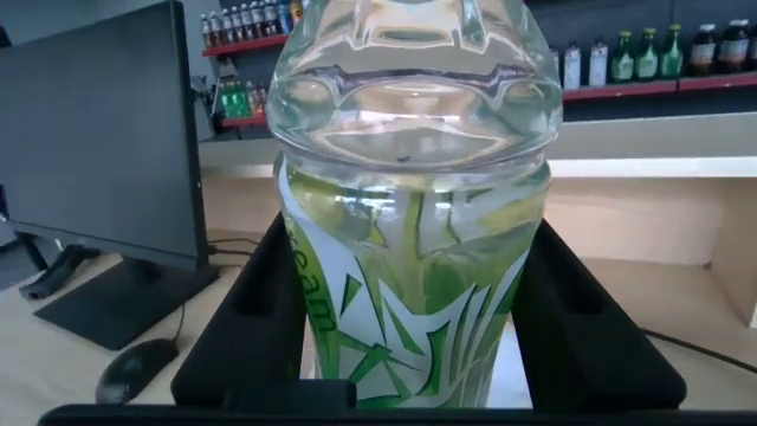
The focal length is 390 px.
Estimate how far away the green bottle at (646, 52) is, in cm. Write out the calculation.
True size ≈ 21.1 cm
Edges: (646, 28), (646, 81)
Size in the image = 81 − 28 = 53 px
Distance = focal length × true size / size in the image = 390 × 21.1 / 53 = 155.3 cm
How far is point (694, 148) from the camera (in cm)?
35.4
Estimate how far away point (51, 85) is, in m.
0.508
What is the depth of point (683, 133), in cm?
39.6
